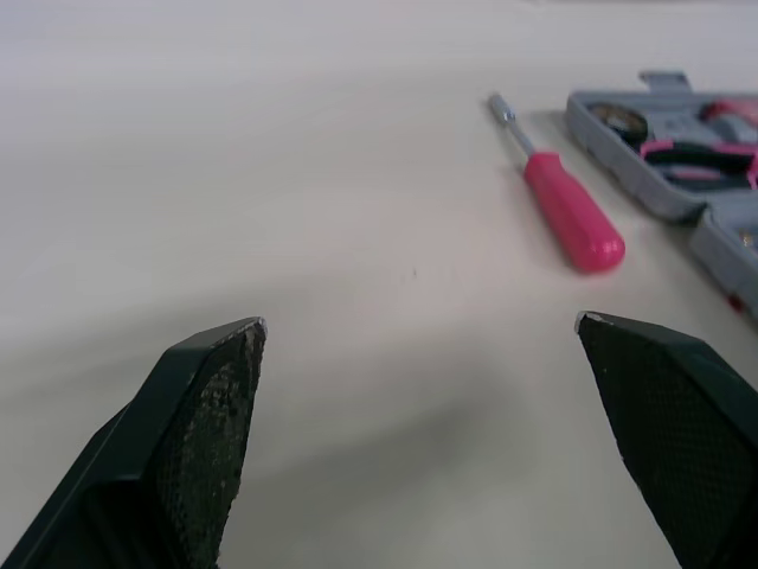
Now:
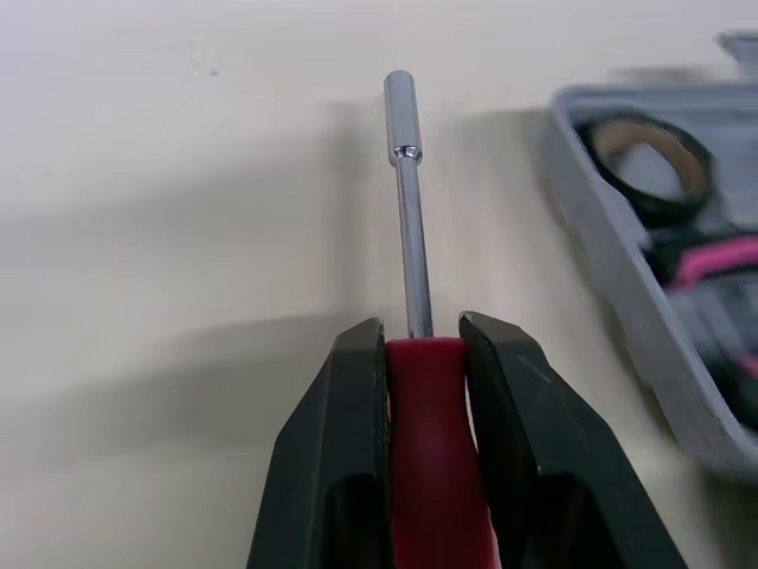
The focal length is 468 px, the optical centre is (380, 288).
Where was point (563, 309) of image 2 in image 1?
[592, 176]
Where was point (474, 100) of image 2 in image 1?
[525, 103]
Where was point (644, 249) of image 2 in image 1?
[624, 147]
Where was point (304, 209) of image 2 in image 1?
[465, 139]
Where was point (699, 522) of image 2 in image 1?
[667, 234]
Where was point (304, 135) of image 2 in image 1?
[451, 114]
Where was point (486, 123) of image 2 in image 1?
[534, 112]
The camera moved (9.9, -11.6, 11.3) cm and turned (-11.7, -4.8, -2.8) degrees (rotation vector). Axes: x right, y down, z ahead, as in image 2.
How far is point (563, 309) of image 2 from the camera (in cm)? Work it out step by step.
In image 1: (592, 176)
Lens distortion: small
With the camera's turn undone = (592, 176) rotated by (11.7, 4.8, 2.8) degrees = (668, 73)
Shift in y = 73 − 309 = -236 px
Pixels from centre = 73 − 288 = -215 px
Depth = (focal length × move down − pixels from centre × move ahead) / shift = (468 × (-11.6) − (-215) × 11.3) / (-236) = (-5428.8 − (-2429.5)) / (-236) = -2999.3 / (-236) = 12.7 cm
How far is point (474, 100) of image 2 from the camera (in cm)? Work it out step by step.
In image 1: (525, 103)
Lens distortion: small
With the camera's turn undone = (525, 103) rotated by (11.7, 4.8, 2.8) degrees = (602, -18)
Shift in x = 602 − 474 = 128 px
Pixels from centre = 602 − 380 = 222 px
Depth = (focal length × move right − pixels from centre × move ahead) / shift = (468 × 9.9 − 222 × 11.3) / 128 = (4633.2 − 2508.6) / 128 = 2124.6 / 128 = 16.6 cm
